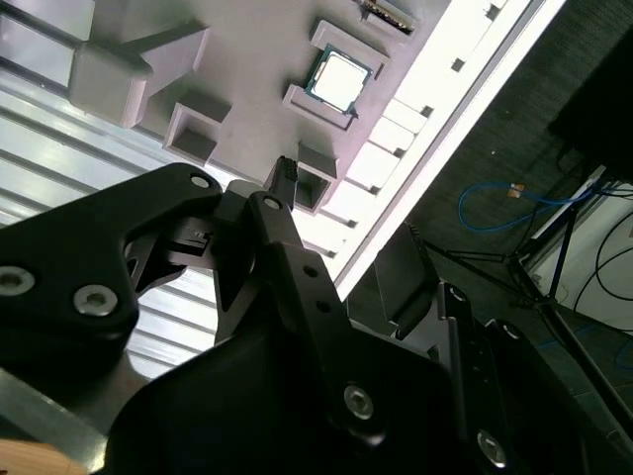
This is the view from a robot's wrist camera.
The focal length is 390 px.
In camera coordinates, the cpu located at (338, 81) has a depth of 11 inches.
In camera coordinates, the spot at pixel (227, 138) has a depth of 13 inches.
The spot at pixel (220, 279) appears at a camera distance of 5 inches.
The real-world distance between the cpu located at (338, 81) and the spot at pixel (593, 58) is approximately 45 inches.
